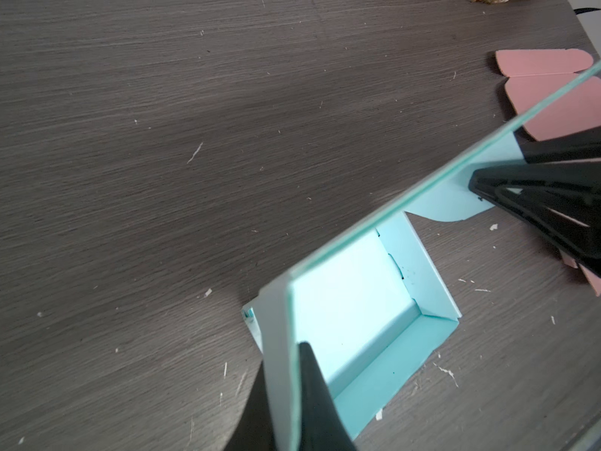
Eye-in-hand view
- depth of the point at (24, 241): 177 millimeters
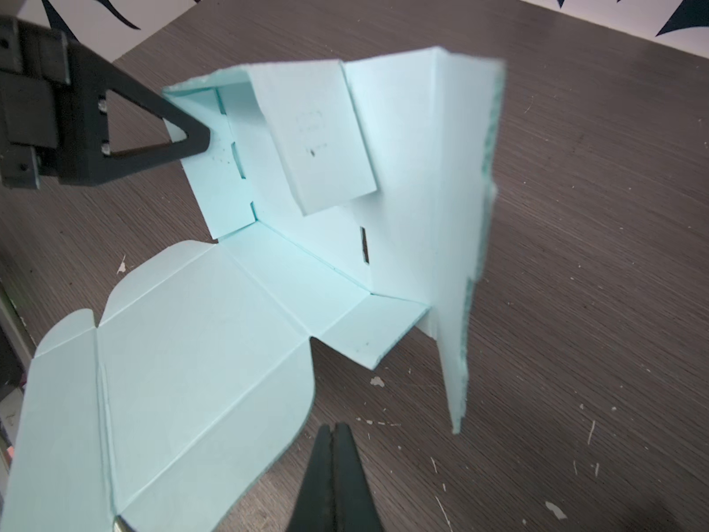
- depth of the point at (313, 332): 149 millimeters
